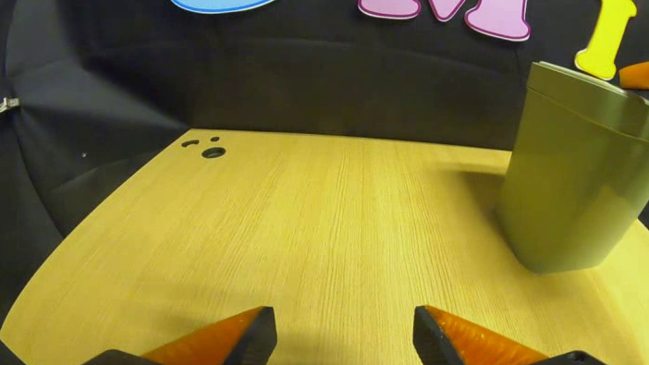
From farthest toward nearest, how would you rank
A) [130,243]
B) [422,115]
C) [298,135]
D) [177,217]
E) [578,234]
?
[298,135] > [422,115] > [177,217] > [130,243] > [578,234]

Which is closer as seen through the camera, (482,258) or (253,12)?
(482,258)

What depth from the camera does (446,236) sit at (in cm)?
40.7

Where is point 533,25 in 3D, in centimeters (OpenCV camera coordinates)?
(42.2, -36.9, 41.0)

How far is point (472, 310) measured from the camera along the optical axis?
0.940ft

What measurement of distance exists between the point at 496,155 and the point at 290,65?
1.833 ft

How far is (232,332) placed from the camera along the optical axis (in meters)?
0.119

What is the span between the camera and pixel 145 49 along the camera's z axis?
0.495 metres

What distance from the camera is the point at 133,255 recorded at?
335 millimetres

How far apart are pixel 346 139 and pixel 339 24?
309 mm

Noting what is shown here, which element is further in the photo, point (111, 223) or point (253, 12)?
point (253, 12)

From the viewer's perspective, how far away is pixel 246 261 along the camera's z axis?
0.352m

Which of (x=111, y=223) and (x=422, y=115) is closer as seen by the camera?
(x=111, y=223)

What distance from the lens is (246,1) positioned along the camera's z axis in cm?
43.5

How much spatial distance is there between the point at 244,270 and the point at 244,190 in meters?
0.190

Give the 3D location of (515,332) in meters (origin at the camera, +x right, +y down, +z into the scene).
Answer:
(0.220, 0.202, 0.251)

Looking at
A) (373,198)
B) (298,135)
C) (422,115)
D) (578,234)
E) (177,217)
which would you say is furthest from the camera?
(298,135)

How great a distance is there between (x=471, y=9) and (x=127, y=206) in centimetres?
74.8

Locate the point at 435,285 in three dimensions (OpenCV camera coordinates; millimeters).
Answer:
(135, 144, 325)

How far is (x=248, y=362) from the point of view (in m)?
0.103

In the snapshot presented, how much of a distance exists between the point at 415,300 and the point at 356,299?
0.069m

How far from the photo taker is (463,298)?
0.304m

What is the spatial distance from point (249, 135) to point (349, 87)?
0.909 ft
